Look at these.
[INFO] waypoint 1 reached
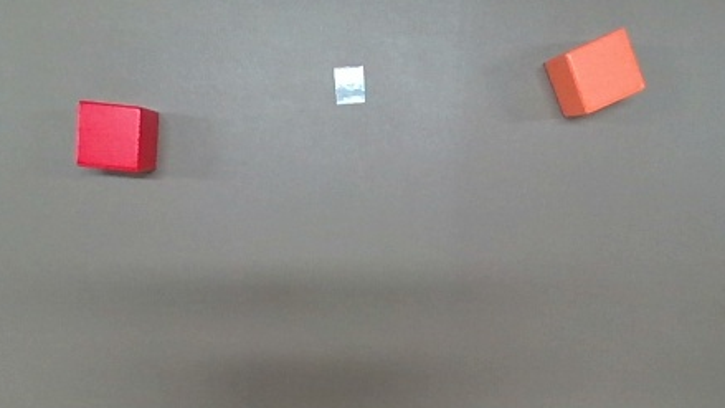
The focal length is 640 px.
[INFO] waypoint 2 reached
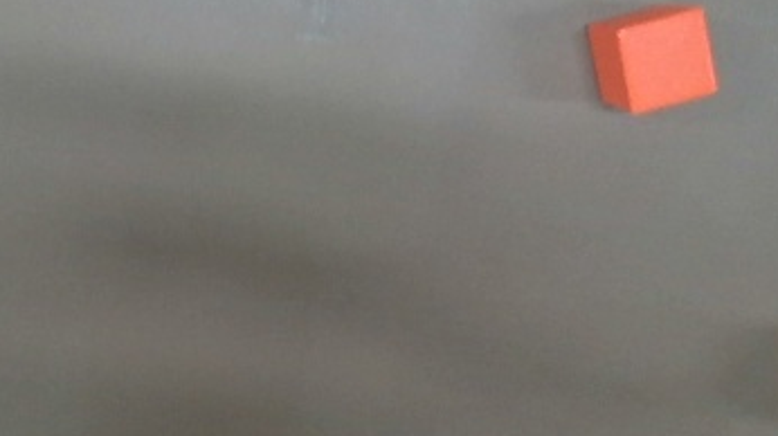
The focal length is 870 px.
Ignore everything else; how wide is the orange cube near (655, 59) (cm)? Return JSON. {"estimate_cm": 6.4}
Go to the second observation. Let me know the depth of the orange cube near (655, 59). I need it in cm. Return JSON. {"estimate_cm": 47.9}
